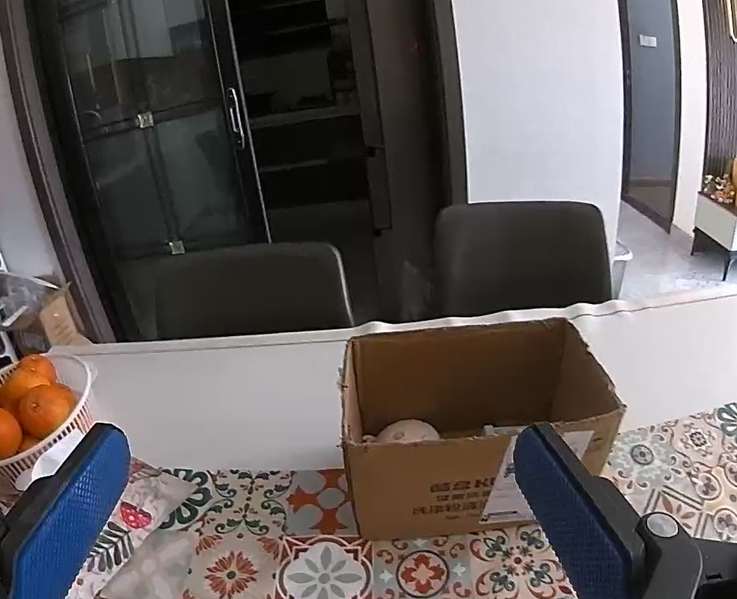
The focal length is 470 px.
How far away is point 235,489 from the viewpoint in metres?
0.492

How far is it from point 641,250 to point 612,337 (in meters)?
2.338

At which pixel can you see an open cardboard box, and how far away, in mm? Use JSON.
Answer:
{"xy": [479, 463], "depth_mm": 356}

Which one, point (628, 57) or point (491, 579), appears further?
point (628, 57)

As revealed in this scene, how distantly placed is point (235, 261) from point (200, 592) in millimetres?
572

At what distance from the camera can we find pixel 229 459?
0.532 metres

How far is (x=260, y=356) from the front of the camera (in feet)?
2.364

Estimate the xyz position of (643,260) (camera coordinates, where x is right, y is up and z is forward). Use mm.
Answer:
(1652, 226, 2448)

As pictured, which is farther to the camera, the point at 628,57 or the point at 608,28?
the point at 628,57

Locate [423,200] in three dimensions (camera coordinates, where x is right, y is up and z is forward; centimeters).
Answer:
(21.3, 37.6, 175.0)

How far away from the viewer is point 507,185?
1.508 meters

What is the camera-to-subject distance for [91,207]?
5.204 ft

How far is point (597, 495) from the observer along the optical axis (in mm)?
80

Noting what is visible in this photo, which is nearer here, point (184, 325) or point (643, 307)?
point (643, 307)

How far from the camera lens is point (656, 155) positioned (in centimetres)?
328.4

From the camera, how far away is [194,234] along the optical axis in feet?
5.559

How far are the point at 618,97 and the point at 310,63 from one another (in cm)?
171.2

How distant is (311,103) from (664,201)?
2801 mm
